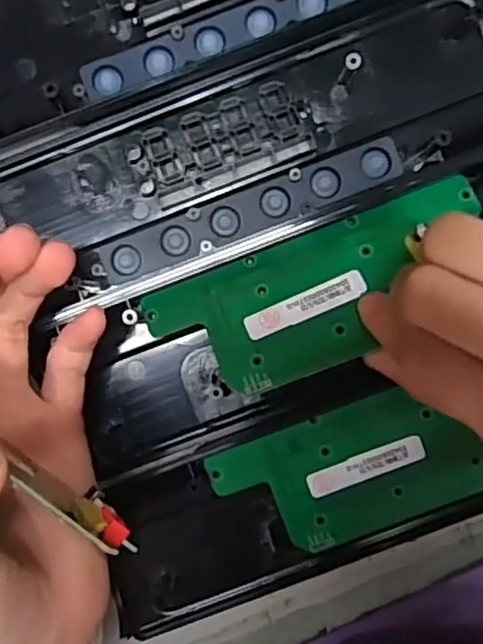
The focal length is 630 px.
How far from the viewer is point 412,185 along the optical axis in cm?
26.1

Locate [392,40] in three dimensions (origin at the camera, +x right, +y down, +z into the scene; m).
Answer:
(0.061, -0.114, 0.263)

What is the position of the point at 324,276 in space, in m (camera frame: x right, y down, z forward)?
(0.032, -0.018, 0.251)

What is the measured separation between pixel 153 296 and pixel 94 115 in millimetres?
77

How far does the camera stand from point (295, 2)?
257mm

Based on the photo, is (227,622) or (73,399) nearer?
(73,399)

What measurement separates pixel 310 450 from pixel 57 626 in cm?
11.4

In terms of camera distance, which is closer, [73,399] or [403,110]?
[73,399]

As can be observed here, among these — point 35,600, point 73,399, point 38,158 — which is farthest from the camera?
point 38,158

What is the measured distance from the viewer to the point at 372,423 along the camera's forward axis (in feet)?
0.847

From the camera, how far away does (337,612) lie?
0.908ft

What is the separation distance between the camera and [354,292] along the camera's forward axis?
24.6cm

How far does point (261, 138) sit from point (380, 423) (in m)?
0.126

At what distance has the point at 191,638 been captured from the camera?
0.274 meters

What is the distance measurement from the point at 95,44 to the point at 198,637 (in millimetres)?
256

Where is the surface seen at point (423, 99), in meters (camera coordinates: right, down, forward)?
(0.074, -0.091, 0.265)

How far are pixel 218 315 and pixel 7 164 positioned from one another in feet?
0.356

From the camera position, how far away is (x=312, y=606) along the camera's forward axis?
0.903ft

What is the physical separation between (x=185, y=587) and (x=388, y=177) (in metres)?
0.189

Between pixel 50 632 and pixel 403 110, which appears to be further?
pixel 403 110

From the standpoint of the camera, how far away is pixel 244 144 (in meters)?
0.260

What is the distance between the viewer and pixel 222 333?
0.814ft

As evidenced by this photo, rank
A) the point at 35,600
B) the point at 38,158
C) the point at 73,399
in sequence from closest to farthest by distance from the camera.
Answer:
1. the point at 35,600
2. the point at 73,399
3. the point at 38,158
